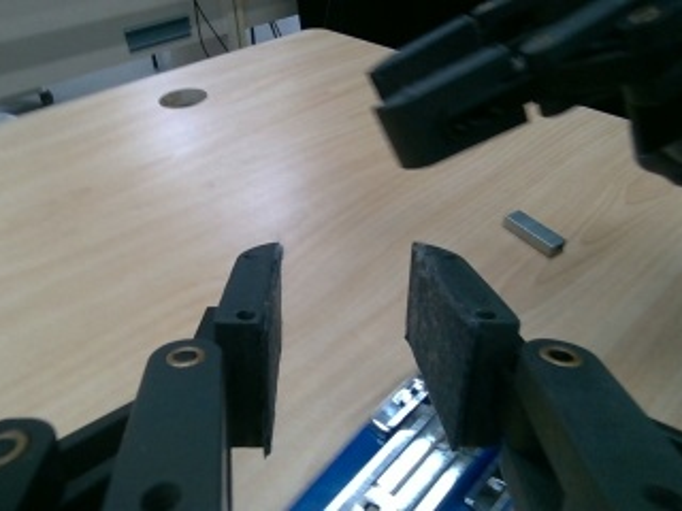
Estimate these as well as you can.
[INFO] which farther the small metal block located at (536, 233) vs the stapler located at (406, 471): The small metal block.
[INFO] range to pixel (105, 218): 31 cm.
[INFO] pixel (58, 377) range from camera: 21 cm.
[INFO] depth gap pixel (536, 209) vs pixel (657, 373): 9 cm.
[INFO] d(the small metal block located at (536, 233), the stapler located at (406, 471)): 17 cm.
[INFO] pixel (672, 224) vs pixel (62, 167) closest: Pixel (672, 224).
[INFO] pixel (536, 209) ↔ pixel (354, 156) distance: 14 cm.
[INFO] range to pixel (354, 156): 37 cm.
